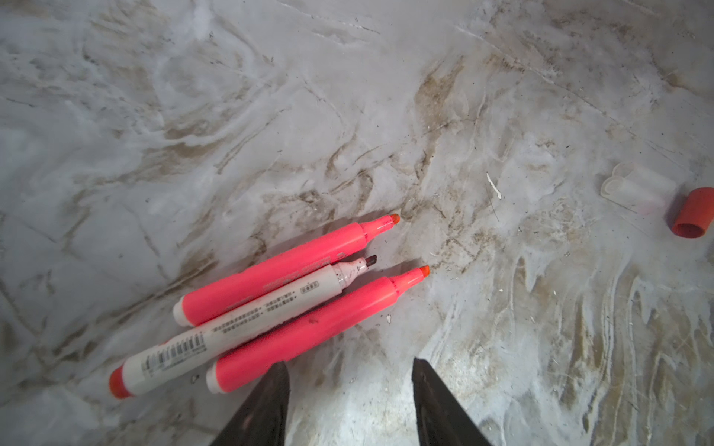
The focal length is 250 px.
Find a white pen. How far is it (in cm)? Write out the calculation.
Pixel: (240, 327)
Edges: (236, 308), (250, 339)
Apparent size = √((250 − 236)² + (339 − 308)²) = 34 px
True size ≈ 1.5 cm
Distance from the camera = focal length × true size ÷ apparent size = 250 × 1.5 ÷ 34 = 11.0 cm
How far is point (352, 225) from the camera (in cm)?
13.9
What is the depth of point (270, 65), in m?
0.158
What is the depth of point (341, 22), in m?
0.173
